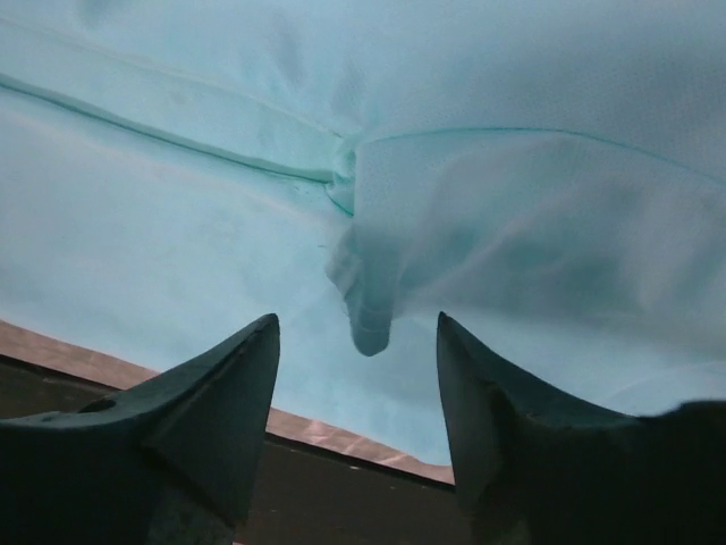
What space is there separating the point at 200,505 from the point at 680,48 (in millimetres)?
170

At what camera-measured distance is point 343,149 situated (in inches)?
6.33

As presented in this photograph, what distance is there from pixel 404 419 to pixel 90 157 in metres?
0.188

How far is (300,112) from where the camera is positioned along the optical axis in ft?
0.521

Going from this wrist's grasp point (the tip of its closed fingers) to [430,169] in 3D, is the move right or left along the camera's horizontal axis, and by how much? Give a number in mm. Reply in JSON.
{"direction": "right", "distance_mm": 23}

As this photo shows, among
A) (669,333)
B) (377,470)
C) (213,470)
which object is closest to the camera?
(213,470)

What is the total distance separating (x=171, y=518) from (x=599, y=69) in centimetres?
15.5

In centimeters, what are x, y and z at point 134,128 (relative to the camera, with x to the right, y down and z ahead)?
(-9.1, -5.4, 17.0)

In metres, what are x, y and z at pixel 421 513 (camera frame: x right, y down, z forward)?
(0.030, 0.149, 0.271)

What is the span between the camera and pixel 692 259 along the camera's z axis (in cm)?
15.4

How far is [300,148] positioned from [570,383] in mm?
147

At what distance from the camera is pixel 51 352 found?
0.243 meters

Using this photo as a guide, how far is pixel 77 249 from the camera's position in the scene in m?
0.204

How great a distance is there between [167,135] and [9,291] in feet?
0.436

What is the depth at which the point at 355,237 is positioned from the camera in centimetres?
14.8

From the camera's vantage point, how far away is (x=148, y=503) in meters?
0.065

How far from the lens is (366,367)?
218mm

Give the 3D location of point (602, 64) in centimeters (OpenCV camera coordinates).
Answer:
(6.9, -6.2, 13.2)

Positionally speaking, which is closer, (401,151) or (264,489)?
(401,151)

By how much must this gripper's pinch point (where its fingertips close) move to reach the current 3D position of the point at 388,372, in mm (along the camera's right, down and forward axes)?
(13, 32, 68)

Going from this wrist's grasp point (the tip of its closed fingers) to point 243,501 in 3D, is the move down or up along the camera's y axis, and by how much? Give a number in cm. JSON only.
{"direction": "down", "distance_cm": 3.8}

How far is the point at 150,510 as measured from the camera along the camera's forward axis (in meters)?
0.067

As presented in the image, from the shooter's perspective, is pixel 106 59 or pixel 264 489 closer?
pixel 106 59

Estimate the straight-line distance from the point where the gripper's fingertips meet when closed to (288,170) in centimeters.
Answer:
6.7

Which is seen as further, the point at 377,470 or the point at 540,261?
the point at 377,470

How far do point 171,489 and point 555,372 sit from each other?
15.8 centimetres

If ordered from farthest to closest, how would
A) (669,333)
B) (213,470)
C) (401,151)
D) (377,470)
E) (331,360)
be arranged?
(377,470) > (331,360) > (669,333) > (401,151) > (213,470)
